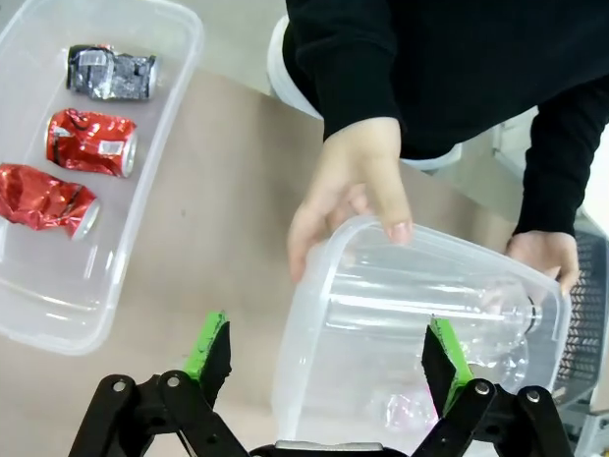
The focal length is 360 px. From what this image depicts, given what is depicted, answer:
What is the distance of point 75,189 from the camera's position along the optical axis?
1.027ft

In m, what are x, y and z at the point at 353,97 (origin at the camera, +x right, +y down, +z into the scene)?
(0.038, -0.104, 0.268)

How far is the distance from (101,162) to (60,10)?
0.219 m

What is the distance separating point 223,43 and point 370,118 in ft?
3.984

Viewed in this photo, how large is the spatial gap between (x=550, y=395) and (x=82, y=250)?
403mm

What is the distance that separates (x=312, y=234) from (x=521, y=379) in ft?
1.010

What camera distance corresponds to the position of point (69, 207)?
0.299 metres

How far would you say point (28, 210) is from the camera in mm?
278

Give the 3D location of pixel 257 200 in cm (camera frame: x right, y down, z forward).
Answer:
(-5.4, -3.2, 41.0)

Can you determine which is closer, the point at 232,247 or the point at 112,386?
the point at 112,386

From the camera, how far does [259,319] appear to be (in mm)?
396

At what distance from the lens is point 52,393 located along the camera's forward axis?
296 millimetres

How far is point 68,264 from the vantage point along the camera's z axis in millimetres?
324

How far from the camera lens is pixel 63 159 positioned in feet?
1.031

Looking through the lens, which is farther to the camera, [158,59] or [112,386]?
[158,59]

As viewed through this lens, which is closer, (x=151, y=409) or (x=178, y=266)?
(x=151, y=409)

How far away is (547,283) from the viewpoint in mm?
322
